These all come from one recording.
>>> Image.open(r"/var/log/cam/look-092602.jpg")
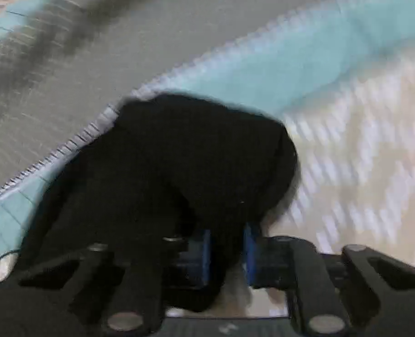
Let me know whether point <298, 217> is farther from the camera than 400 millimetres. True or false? False
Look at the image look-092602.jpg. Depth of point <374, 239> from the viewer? 192 millimetres
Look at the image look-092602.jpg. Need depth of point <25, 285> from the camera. 70 millimetres
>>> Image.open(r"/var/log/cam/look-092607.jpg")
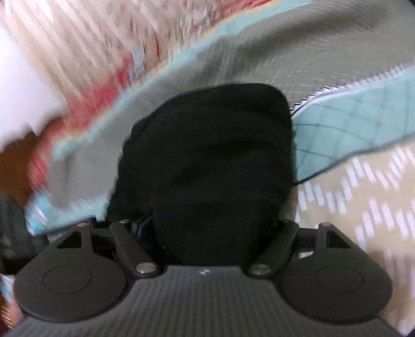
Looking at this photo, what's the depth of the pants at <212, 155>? 127 millimetres
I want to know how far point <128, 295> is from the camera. 41 millimetres
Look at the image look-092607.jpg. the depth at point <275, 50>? 282 millimetres
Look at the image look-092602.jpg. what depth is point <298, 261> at 83 millimetres
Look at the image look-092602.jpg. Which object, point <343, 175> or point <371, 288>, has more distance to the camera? Point <343, 175>
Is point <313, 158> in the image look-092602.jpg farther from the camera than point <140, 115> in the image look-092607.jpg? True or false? False
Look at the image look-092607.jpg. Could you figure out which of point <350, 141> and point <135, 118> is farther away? Point <135, 118>
